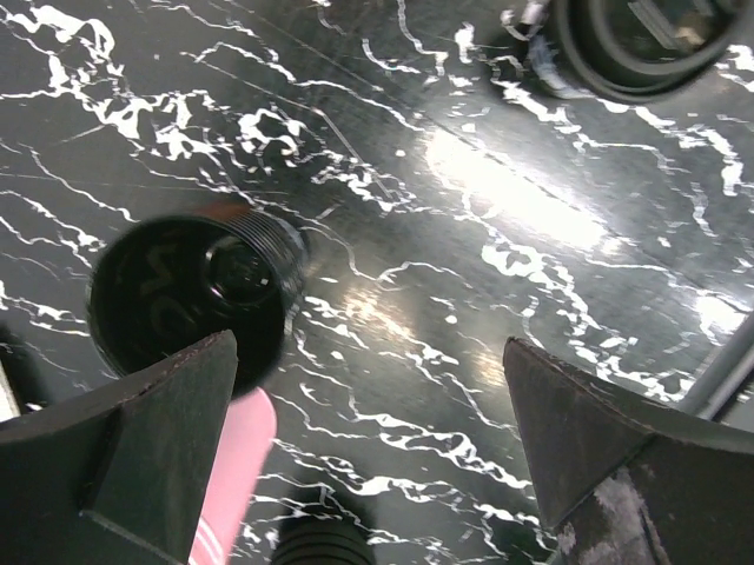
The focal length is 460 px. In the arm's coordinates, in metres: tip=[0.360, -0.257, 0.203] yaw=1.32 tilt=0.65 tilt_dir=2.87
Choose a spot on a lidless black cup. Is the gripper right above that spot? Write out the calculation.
Lidless black cup: pixel (186, 277)
Going straight down, the gripper lands at: (371, 257)
Error right in the picture: about -0.111 m
Error up in the picture: about -0.004 m
Picture right, in the arm's axes = (cos(yaw), sin(yaw)) = (cos(1.32), sin(1.32)) = (0.248, 0.969)
Picture up, in the arm's axes = (-sin(yaw), cos(yaw)) = (-0.969, 0.248)
Move = error right * picture right + error up * picture up = -0.111 * (0.248, 0.969) + (-0.004) * (-0.969, 0.248) = (-0.024, -0.109) m
Target = tip + move = (0.360, -0.257) + (-0.024, -0.109) = (0.336, -0.366) m
Length of the move = sqrt((-0.024)^2 + (-0.109)^2) = 0.112 m
Lined up (within 0.02 m)? 0.112 >= 0.02, so no
